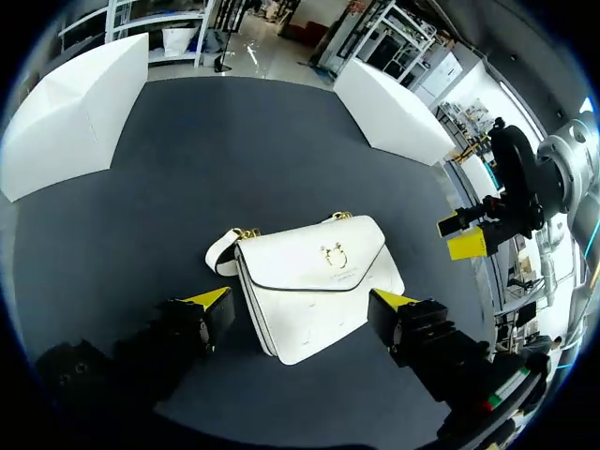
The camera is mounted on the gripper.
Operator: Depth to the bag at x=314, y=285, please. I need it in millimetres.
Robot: 204
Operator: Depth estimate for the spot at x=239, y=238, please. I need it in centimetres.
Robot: 23
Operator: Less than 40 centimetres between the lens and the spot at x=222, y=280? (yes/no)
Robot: yes
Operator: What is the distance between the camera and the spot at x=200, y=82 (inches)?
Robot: 15
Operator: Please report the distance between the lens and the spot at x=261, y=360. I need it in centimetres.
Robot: 19
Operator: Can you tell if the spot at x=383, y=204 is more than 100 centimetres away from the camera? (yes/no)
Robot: no
